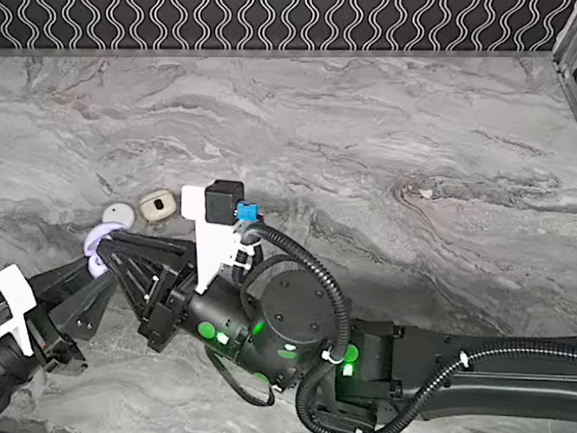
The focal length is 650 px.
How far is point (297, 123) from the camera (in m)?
1.135
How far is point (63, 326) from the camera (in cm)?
57.3
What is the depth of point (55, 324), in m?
0.575
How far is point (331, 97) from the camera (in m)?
1.171
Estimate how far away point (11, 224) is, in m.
1.005
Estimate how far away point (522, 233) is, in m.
0.994
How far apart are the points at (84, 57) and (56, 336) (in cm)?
73.3
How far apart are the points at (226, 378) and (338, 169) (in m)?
0.559
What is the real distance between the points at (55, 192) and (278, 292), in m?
0.636
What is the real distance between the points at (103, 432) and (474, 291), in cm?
54.7
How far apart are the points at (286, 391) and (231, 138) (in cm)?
60.6
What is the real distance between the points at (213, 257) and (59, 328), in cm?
15.7
